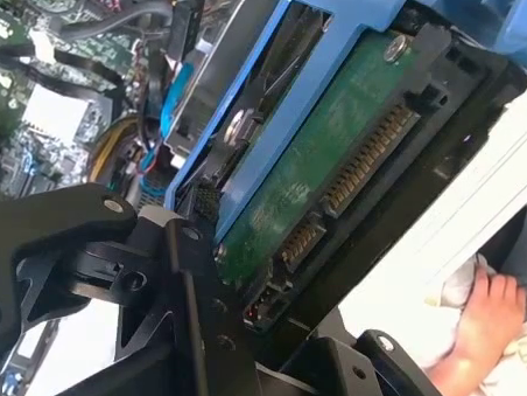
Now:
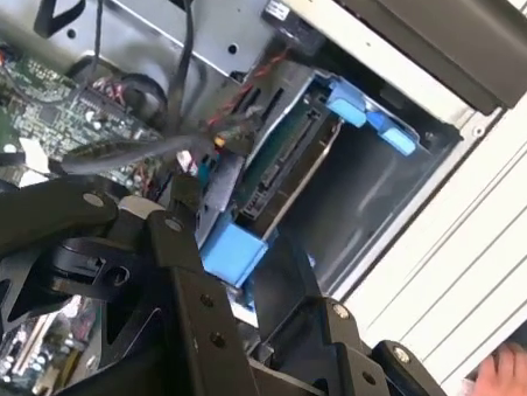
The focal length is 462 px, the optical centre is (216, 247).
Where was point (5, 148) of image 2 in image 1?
[20, 59]
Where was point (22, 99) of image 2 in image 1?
[34, 11]
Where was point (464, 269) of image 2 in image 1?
hidden
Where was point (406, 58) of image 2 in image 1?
out of view
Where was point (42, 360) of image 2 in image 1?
hidden
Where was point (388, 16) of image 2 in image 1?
out of view
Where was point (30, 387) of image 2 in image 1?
hidden
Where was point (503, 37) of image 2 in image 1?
out of view
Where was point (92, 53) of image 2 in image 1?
out of view
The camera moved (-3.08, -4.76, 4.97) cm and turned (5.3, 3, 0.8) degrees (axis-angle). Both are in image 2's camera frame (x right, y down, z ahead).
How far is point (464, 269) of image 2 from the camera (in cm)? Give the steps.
In image 1: hidden, so can't triangulate
Depth ≈ 42.5 cm
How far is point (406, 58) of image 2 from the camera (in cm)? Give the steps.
In image 1: out of view, so can't triangulate
Depth ≈ 17.5 cm
